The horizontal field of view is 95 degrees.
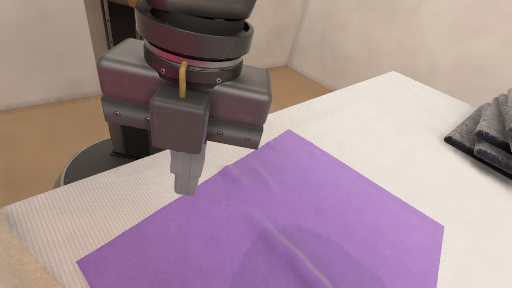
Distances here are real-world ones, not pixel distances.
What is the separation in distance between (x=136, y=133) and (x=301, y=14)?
2.600m

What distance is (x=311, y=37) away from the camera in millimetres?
2827

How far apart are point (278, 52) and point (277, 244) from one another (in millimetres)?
2917

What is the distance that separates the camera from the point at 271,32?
8.675 ft

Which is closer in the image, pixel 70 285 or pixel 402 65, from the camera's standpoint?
pixel 70 285

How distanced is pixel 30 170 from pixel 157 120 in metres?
1.468

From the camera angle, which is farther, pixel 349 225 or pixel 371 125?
pixel 371 125

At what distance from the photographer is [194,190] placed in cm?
23.3

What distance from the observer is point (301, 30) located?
113.72 inches

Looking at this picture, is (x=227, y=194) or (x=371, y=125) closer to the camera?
(x=227, y=194)

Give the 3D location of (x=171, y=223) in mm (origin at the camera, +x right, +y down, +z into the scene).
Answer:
(-112, 106, 316)

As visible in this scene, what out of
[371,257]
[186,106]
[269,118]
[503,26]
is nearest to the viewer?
[186,106]

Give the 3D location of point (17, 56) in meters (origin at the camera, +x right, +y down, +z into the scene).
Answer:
(-1.342, -0.492, 1.337)

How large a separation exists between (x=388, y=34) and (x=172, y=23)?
2.704 metres

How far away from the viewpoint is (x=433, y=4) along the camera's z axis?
1.984 meters

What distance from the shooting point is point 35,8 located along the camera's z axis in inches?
50.31

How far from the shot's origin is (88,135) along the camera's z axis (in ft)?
4.670

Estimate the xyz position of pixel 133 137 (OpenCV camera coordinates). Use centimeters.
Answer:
(-49.8, -2.6, 96.6)

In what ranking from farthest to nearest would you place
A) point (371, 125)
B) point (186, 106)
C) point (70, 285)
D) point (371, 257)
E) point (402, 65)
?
point (402, 65), point (371, 125), point (371, 257), point (70, 285), point (186, 106)

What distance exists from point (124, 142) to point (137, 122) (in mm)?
937

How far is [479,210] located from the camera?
48.6cm

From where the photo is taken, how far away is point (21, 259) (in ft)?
0.807

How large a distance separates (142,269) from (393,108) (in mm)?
851
